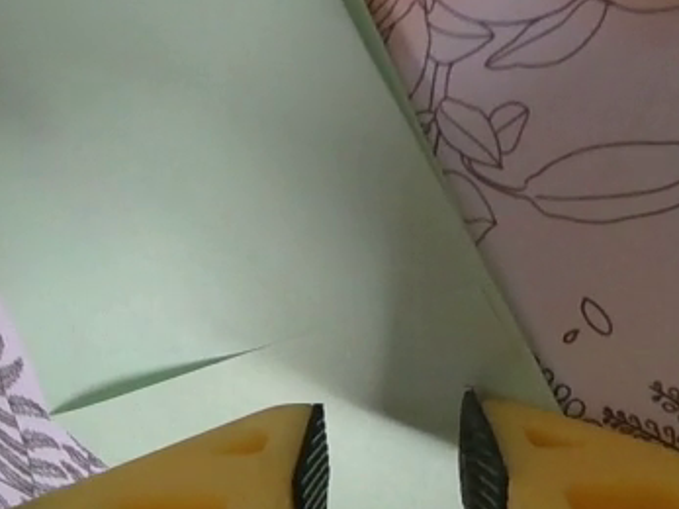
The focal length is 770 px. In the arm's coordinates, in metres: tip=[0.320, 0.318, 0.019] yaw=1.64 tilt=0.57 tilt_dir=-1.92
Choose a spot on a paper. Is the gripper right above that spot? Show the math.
Paper: at (184, 173)
Going straight down, the gripper lands at: (419, 414)
Offset right in the image ≈ -0.036 m
Offset up in the image ≈ 0.028 m
Image right, in the arm's axes = (cos(yaw), sin(yaw)) = (cos(1.64), sin(1.64)) = (-0.069, 0.998)
Image up, in the arm's axes = (-sin(yaw), cos(yaw)) = (-0.998, -0.069)
Move = offset right × image right + offset up × image up = -0.036 × (-0.069, 0.998) + 0.028 × (-0.998, -0.069) = (-0.025, -0.038) m
Goal = tip + move = (0.320, 0.318) + (-0.025, -0.038) = (0.295, 0.280) m
Length of the move = √((-0.025)² + (-0.038)²) = 0.045 m
Lined up (within 0.02 m)? 0.045 ≥ 0.02, so no
